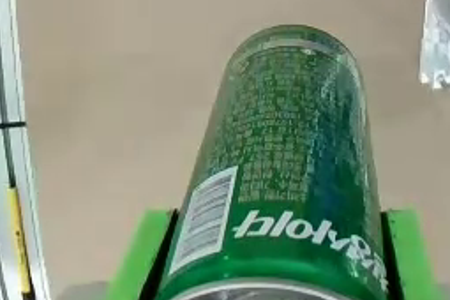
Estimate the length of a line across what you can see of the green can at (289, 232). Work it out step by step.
Actual size ≈ 4.2 cm
Endpoints: (171, 244), (381, 224)
Size in pixels = √((381 - 171)² + (244 - 224)²) = 211 px
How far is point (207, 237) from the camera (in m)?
0.11
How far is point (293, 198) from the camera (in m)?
0.12
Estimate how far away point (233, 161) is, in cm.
13.2
